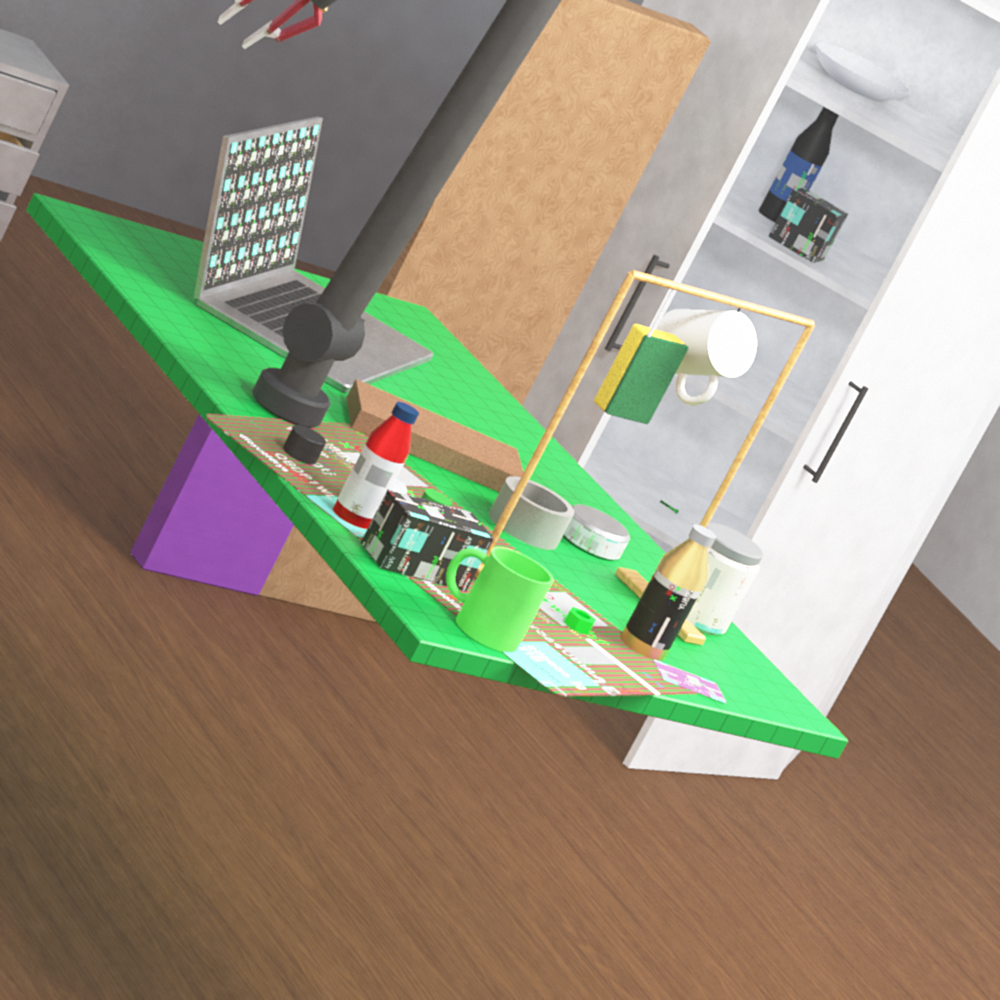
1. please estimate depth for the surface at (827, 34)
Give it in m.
That's 7.12 metres.
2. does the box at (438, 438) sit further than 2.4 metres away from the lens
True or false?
True
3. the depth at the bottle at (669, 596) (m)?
Looks like 5.03 metres.
